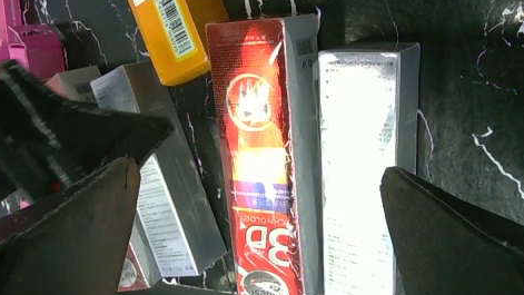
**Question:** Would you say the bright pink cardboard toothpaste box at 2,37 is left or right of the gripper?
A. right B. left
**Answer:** B. left

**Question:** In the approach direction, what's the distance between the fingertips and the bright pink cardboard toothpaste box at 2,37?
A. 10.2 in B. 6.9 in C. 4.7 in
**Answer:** A. 10.2 in

